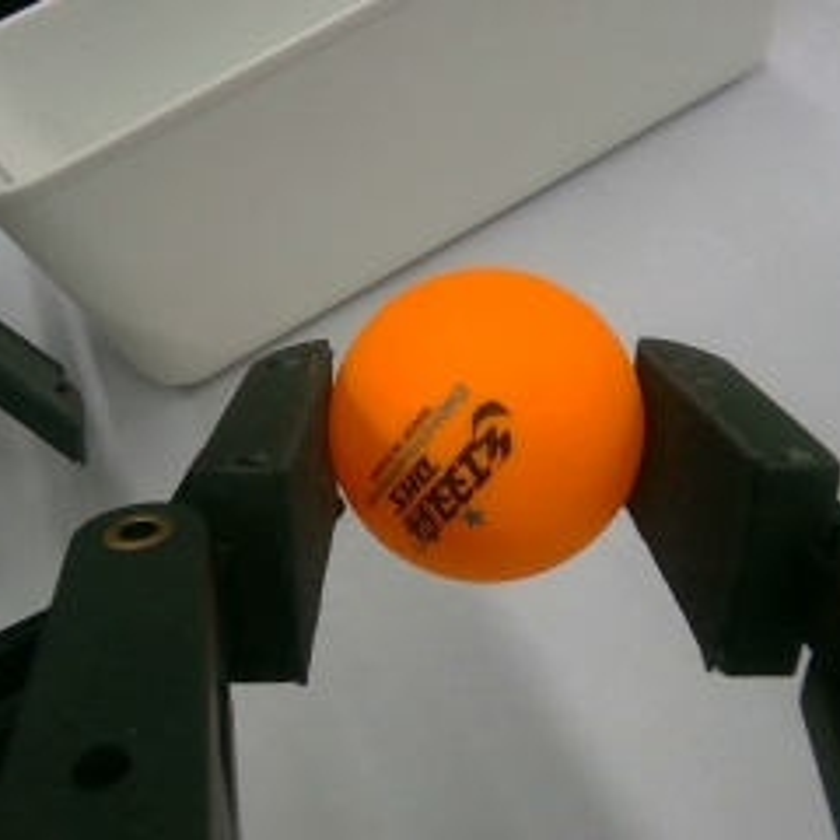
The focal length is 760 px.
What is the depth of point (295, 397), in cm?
9.3
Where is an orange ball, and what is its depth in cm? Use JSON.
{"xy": [484, 421], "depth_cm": 8.7}
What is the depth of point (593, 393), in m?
0.091
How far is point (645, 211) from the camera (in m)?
0.266
